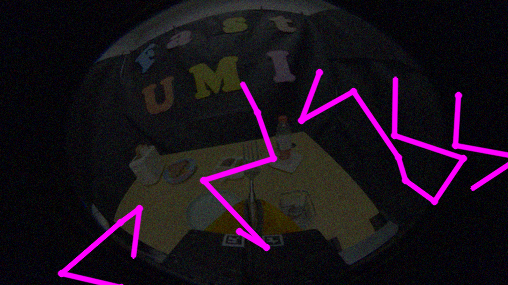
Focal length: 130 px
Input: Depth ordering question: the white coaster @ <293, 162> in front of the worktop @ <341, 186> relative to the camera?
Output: no
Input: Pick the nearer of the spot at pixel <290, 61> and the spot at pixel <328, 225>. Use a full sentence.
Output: The nearer to the camera, of the spot at pixel <290, 61> and the spot at pixel <328, 225>, is the spot at pixel <328, 225>.
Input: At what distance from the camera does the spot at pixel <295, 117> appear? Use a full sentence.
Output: Relative to the camera, the spot at pixel <295, 117> sits at a depth of 0.910 m.
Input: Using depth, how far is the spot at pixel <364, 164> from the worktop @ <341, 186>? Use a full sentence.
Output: distance from the spot at pixel <364, 164> to the worktop @ <341, 186> is roughly 0.607 m
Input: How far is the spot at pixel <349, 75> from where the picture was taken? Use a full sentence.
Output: Seen from the camera, the spot at pixel <349, 75> lies at a depth of 0.564 m.
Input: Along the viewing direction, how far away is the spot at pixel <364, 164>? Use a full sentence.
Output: In this image, the depth of the spot at pixel <364, 164> is roughly 0.691 m.
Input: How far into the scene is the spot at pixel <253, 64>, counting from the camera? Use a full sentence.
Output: Relative to the camera, the spot at pixel <253, 64> sits at a depth of 0.698 m.
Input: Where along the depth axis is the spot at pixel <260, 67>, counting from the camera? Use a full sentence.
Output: Relative to the camera, the spot at pixel <260, 67> sits at a depth of 0.714 m.
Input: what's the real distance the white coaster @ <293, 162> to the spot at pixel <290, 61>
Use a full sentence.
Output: The direct distance between the white coaster @ <293, 162> and the spot at pixel <290, 61> works out to 0.796 m.
